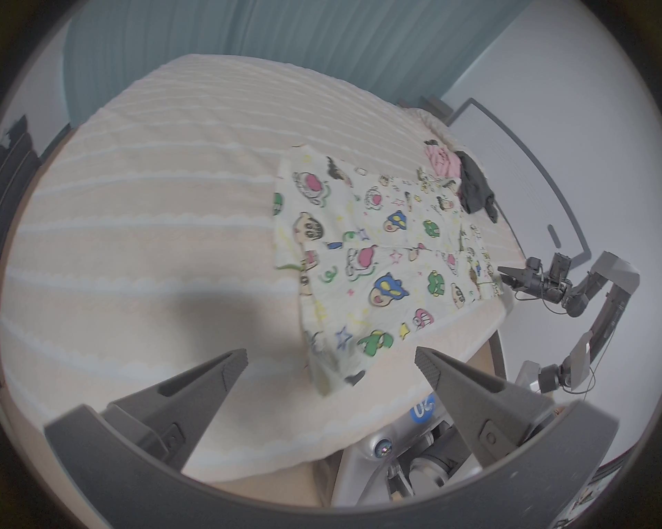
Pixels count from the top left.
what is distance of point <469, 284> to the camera Roughly 32.1 cm
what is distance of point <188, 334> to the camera Roughly 12.4 cm
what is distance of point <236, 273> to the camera Roughly 16.6 cm
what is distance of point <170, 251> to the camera Roughly 14.5 cm
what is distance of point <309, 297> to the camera Roughly 17.5 cm
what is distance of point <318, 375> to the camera Roughly 15.3 cm
